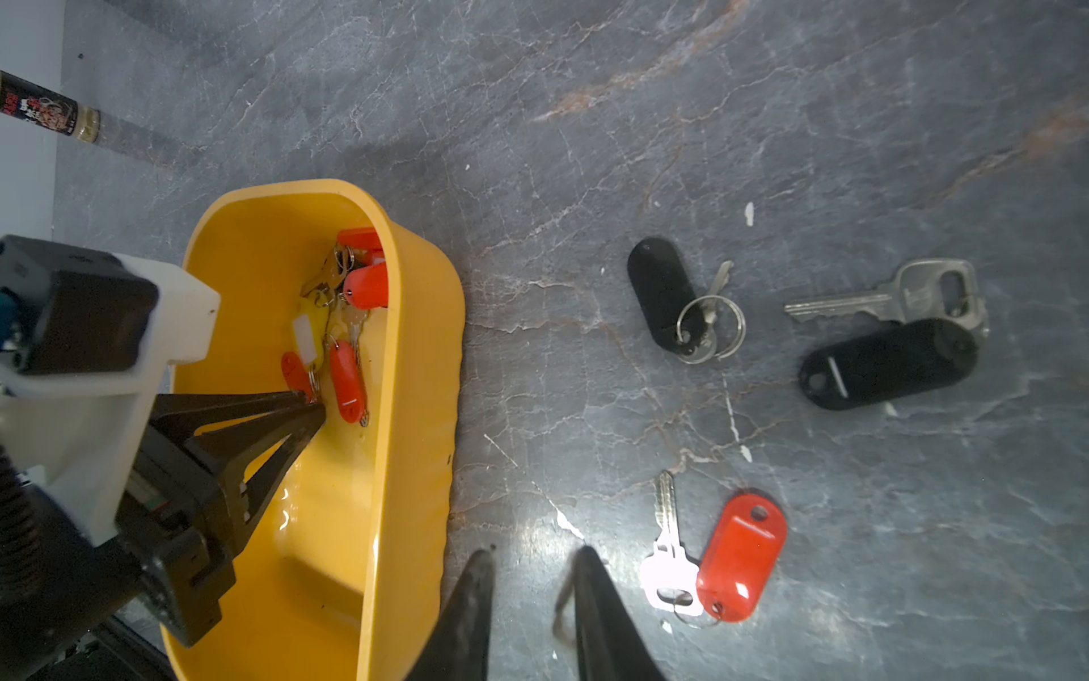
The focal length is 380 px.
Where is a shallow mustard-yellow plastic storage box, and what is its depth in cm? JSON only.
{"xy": [330, 606], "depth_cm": 24.3}
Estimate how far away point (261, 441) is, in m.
0.19
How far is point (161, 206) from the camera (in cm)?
36.2
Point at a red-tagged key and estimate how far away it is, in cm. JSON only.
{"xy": [750, 533], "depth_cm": 14.9}
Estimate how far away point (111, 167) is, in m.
0.41
